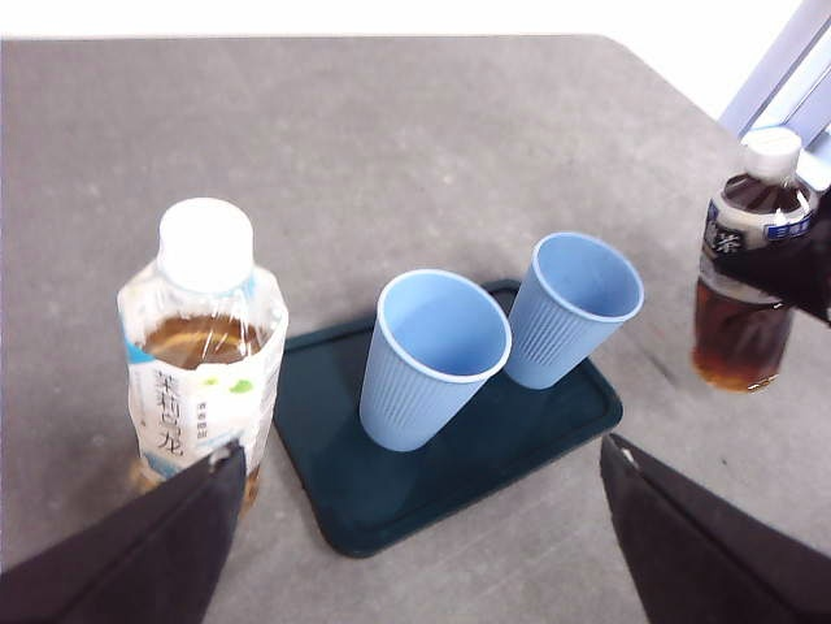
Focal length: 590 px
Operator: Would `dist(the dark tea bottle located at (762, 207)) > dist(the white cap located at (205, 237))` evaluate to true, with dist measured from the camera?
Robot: yes
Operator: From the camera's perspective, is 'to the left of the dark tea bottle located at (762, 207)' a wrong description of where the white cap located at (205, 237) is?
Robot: no
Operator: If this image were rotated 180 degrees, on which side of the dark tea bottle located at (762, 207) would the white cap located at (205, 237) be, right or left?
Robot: right
